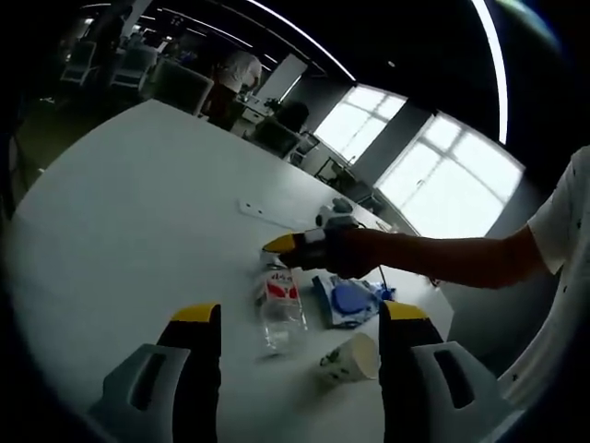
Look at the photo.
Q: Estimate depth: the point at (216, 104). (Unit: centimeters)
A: 208.2 cm
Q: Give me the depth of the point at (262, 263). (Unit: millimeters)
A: 346 mm
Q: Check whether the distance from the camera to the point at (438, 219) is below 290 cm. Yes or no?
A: yes
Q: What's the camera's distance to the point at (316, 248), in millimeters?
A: 316 mm
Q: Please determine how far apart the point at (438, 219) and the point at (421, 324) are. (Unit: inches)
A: 103.9 in
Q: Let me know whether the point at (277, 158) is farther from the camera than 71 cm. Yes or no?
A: yes
